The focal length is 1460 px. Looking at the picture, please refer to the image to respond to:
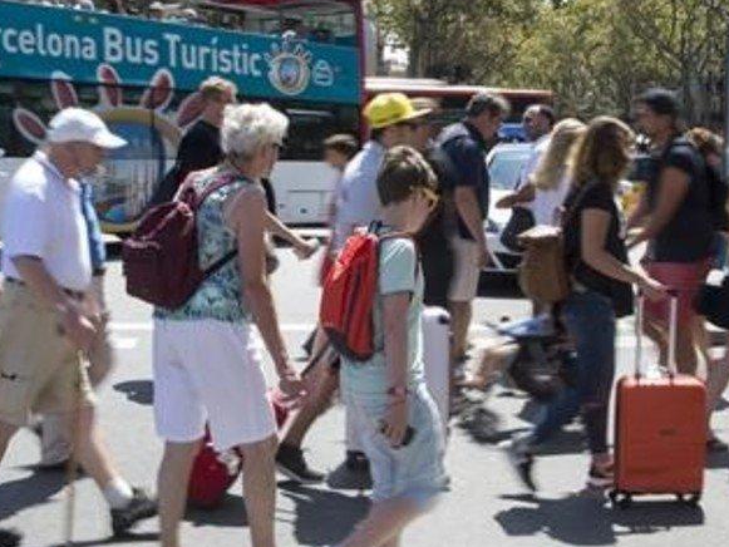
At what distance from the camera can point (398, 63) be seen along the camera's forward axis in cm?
6779

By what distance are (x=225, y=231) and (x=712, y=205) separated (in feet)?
12.8

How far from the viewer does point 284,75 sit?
2121 centimetres

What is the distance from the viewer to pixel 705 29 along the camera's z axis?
6698 cm

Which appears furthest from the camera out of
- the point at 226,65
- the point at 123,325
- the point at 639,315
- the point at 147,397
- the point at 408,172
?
the point at 226,65

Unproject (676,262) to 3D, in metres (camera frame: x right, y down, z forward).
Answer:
(1.66, -0.06, 7.69)

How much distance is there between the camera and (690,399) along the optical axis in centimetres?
634

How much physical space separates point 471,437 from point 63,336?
2.96 metres

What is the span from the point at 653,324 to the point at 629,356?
239 cm

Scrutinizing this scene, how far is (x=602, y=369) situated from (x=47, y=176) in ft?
8.72

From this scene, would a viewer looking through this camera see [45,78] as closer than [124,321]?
No

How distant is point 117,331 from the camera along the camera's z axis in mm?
12106

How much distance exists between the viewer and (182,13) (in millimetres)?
19786

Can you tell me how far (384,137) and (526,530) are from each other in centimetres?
227

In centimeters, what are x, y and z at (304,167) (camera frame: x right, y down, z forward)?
(-90, -159, 2187)

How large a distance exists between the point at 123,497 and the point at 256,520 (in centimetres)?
113

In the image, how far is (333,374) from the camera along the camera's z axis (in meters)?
6.52

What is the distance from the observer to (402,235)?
479 cm

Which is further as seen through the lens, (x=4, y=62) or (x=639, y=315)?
(x=4, y=62)

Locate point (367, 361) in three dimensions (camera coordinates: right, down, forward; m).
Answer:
(0.01, 0.29, 4.79)

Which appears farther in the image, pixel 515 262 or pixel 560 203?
pixel 515 262

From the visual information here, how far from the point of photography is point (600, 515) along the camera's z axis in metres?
6.41

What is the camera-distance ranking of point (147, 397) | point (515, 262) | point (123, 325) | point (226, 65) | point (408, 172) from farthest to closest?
point (226, 65), point (515, 262), point (123, 325), point (147, 397), point (408, 172)
